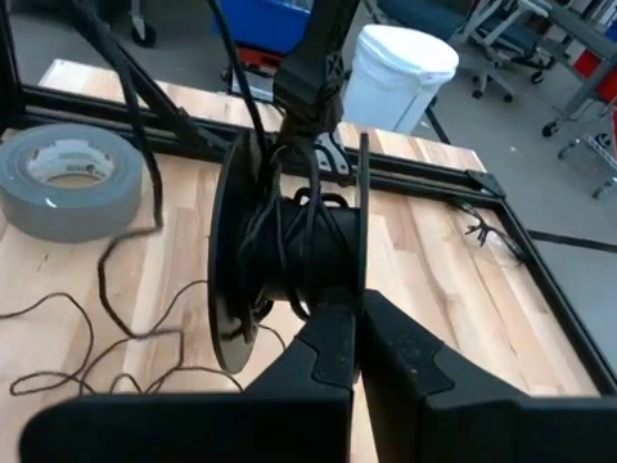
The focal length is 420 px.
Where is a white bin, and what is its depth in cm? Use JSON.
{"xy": [405, 63], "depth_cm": 160.5}
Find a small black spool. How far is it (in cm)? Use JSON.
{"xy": [251, 282], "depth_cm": 12.1}
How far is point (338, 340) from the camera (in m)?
0.074
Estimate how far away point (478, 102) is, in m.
3.269
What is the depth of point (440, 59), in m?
1.701
